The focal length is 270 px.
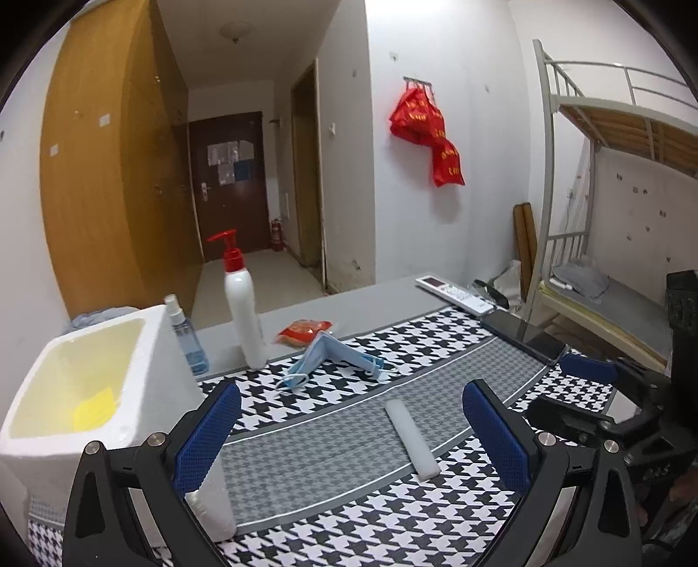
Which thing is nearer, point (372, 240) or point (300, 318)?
point (300, 318)

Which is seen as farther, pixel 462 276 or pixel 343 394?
pixel 462 276

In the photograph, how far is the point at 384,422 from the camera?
0.288 m

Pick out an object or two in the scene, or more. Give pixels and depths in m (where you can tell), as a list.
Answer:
- white foam box (87, 393)
- bunk bed (631, 311)
- white foam strip (411, 439): 0.251 m
- blue face mask (312, 357): 0.359 m
- small blue spray bottle (188, 336): 0.343 m
- white pump bottle (242, 305): 0.328 m

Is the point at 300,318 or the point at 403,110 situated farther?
the point at 403,110

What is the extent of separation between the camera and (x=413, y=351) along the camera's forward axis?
40.3cm

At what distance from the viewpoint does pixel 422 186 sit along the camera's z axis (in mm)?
1413

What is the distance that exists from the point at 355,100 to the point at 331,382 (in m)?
1.530

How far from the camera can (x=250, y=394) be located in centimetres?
33.0

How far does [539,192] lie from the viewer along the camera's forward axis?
5.850 ft

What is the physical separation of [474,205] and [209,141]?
10.956ft

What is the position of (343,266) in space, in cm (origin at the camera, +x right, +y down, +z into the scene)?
(-5.9, -26.8, 195.4)

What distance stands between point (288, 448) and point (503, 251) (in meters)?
2.276

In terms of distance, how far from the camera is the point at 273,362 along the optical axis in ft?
1.288

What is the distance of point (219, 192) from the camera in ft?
10.279

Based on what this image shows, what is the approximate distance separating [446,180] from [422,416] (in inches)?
56.80

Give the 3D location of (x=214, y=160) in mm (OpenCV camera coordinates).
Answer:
(-1846, -1926, 2914)

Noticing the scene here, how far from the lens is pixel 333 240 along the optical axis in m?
1.998
